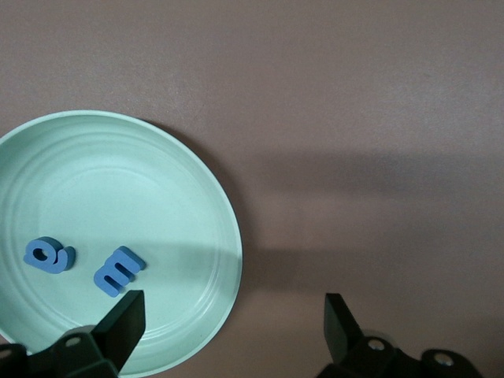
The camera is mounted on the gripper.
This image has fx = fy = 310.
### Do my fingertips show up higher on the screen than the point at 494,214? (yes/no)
No

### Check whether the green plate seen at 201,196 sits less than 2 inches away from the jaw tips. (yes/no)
No

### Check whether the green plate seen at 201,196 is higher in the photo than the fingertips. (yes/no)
Yes

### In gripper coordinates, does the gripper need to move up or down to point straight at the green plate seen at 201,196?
Up

